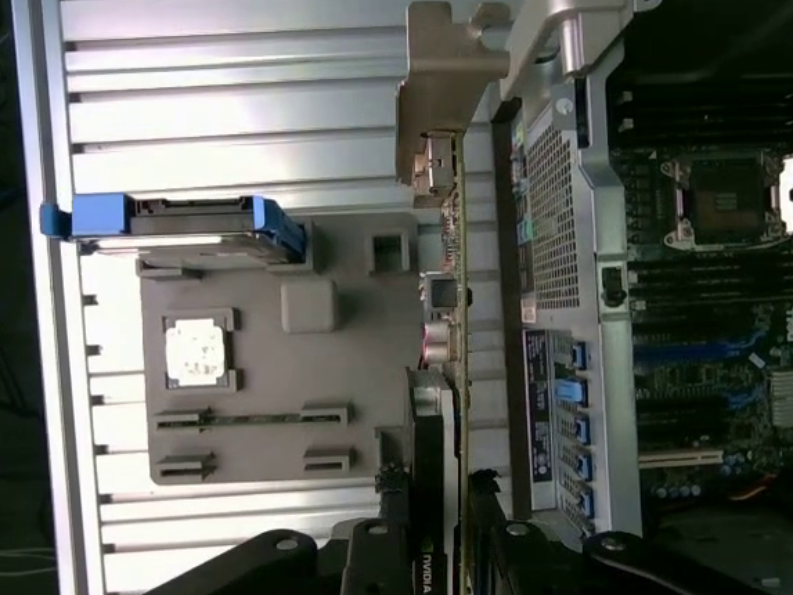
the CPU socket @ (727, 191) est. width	8 cm.
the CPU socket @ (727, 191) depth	42 cm.
